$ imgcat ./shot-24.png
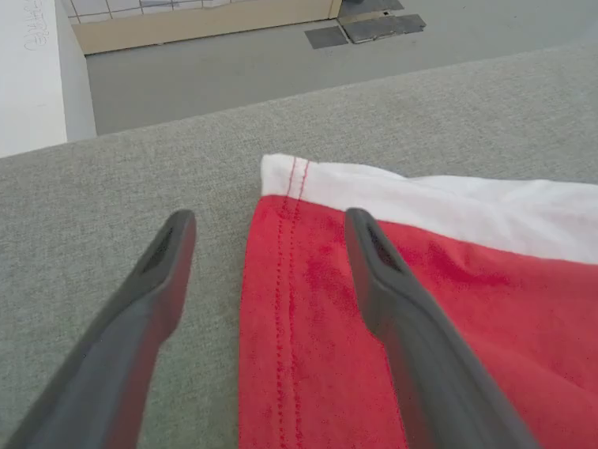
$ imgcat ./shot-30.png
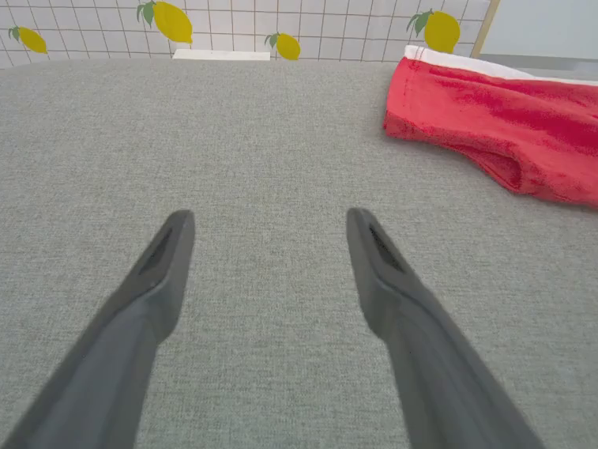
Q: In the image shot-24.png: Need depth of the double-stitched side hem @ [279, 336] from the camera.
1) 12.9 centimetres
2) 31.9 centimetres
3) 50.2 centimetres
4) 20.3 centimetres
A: 1
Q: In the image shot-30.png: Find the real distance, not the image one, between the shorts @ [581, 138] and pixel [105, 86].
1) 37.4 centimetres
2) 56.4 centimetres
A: 1
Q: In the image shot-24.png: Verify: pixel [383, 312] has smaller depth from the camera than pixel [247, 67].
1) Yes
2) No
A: 1
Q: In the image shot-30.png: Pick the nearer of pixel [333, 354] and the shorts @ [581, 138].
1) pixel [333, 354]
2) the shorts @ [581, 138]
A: 1
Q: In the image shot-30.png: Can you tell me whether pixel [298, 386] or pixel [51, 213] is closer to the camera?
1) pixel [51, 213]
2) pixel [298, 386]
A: 2
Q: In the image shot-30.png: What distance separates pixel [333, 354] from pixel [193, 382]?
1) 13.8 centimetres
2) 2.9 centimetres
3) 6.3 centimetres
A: 3
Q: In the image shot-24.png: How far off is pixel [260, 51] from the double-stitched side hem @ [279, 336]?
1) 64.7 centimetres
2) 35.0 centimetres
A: 1
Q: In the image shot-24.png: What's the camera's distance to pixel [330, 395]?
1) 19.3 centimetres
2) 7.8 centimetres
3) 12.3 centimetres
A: 3
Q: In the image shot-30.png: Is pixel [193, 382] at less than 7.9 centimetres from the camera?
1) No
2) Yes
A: 1
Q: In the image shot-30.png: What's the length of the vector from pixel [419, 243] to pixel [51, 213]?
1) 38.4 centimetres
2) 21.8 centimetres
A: 2
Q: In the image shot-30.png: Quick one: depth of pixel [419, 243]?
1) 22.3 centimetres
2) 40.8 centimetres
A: 1
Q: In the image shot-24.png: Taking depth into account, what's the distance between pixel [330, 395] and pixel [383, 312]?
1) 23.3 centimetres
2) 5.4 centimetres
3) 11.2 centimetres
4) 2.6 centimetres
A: 2
